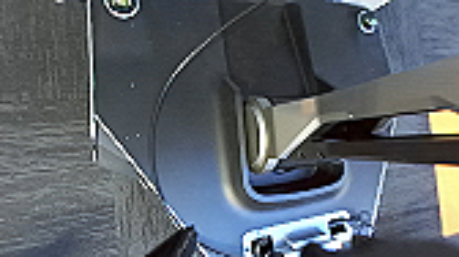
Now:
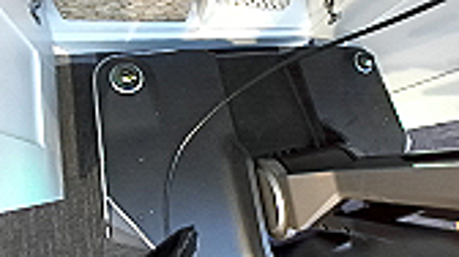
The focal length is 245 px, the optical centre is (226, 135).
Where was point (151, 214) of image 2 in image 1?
[137, 138]
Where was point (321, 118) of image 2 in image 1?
[315, 71]
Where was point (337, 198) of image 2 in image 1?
[316, 122]
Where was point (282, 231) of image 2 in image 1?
[262, 162]
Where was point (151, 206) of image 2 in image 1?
[138, 129]
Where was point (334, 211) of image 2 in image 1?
[312, 138]
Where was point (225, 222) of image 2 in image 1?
[209, 154]
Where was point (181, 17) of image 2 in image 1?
out of view
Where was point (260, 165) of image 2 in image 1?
[249, 100]
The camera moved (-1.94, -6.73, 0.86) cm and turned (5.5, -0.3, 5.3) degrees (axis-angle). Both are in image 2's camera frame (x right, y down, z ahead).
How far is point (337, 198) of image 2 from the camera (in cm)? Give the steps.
Match in image 1: (316, 122)
Lens distortion: small
With the camera's turn undone = (316, 122) rotated by (-5.5, 0.3, -5.3) degrees = (317, 137)
Disparity in y = 137 - 198 = -61 px
Pixels from centre = 137 - 135 = 2 px
Depth = (focal length × move down - pixels from centre × move ahead) / disparity = (245 × (-6.73) - 2 × 0.86) / (-61) = (-1648.85 - 1.72) / (-61) = -1650.57 / (-61) = 27.1 cm
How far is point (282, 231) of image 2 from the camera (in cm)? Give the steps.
Match in image 1: (262, 162)
Lens distortion: small
With the camera's turn undone = (262, 162) rotated by (-5.5, 0.3, -5.3) degrees = (267, 183)
Disparity in y = 183 - 231 = -48 px
Pixels from centre = 183 - 135 = 48 px
Depth = (focal length × move down - pixels from centre × move ahead) / disparity = (245 × (-6.73) - 48 × 0.86) / (-48) = (-1648.85 - 41.28) / (-48) = -1690.13 / (-48) = 35.2 cm
